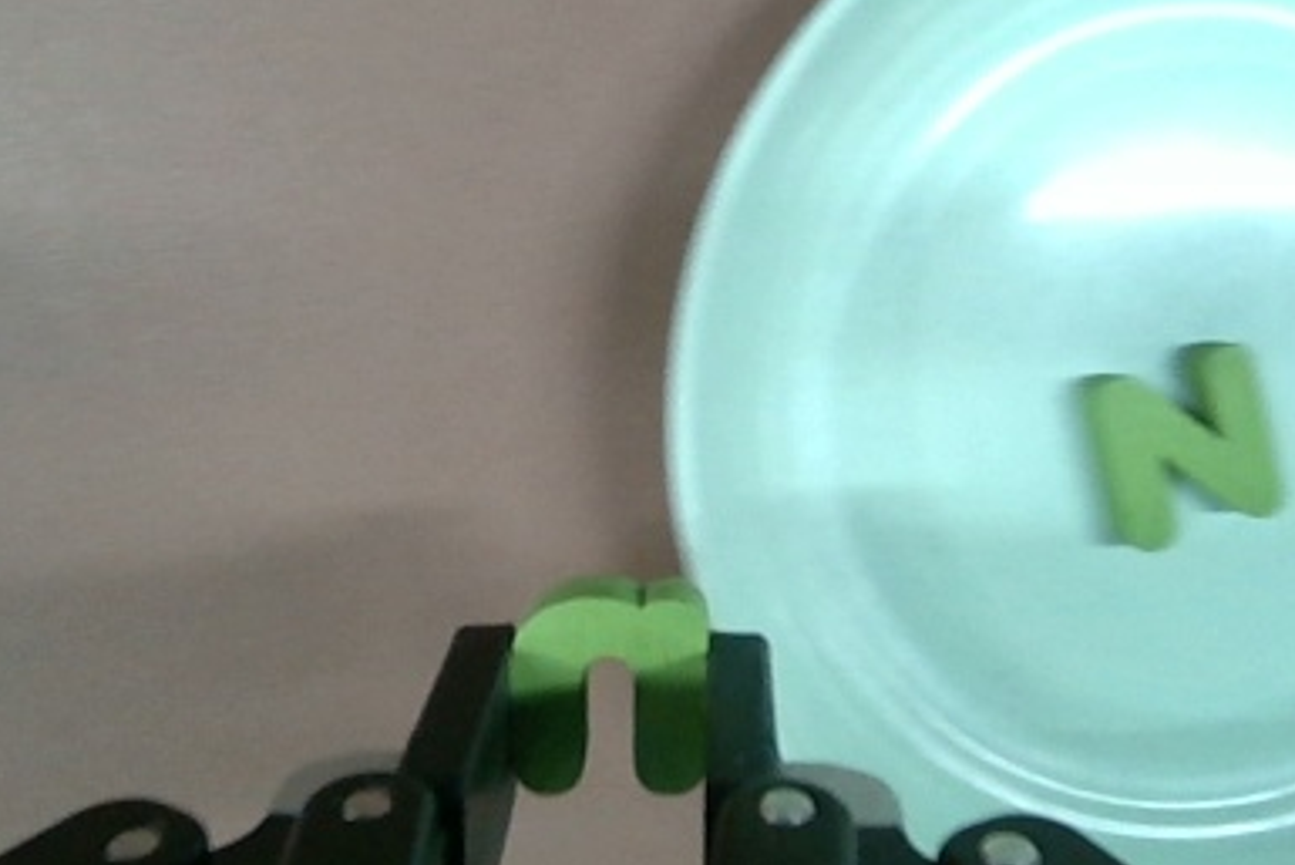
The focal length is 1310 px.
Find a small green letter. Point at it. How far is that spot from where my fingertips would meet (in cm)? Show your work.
Where the fingertips would meet: at (608, 746), depth ~ 16.4 cm
Small green letter: at (1145, 439), depth ~ 22.5 cm
Ahead = object depth - fingertip depth = 22.5 - 16.4 = 6.1 cm
Right of the fingertips ~ 8.9 cm
Down from the fingertips ~ -3.0 cm
Straight-line distance = sqrt(ahead**2 + right**2 + down**2) = sqrt(6.1**2 + 8.9**2 + (-3.0)**2) = 11.2 cm
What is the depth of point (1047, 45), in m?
0.228
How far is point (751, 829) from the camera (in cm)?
11.5
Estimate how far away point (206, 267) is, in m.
0.221
